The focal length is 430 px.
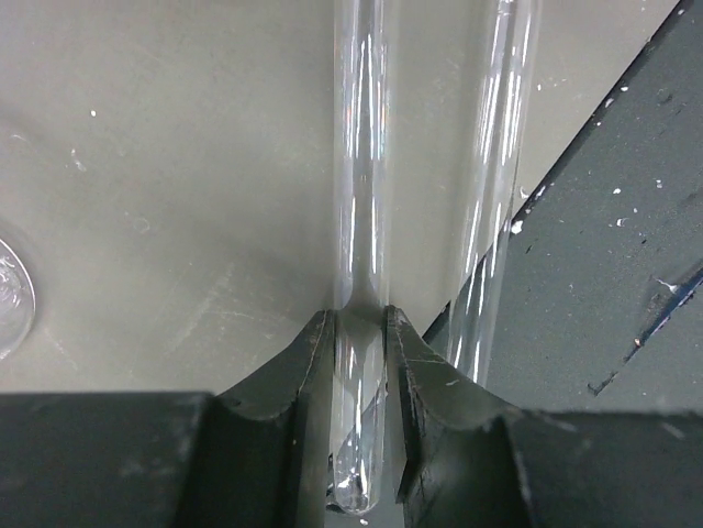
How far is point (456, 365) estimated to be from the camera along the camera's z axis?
0.15m

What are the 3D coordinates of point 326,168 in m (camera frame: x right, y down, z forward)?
(-0.010, -0.031, 0.139)

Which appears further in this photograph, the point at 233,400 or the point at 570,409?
the point at 233,400

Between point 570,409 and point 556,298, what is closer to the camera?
point 570,409

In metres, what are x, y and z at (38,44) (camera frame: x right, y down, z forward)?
(-0.097, -0.067, 0.129)

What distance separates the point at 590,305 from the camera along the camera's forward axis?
14.7 centimetres

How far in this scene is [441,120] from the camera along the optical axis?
134mm

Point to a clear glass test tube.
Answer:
(360, 165)

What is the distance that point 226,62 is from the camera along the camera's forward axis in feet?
0.43

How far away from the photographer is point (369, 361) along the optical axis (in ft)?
0.51

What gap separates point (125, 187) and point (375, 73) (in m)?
0.09

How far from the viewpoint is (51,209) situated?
142 millimetres

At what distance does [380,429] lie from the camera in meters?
0.16

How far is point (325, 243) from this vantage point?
5.71 inches

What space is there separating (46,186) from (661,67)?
199 mm

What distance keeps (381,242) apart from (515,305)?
0.169 feet

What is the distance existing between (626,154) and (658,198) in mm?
18

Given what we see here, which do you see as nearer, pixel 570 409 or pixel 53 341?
pixel 570 409
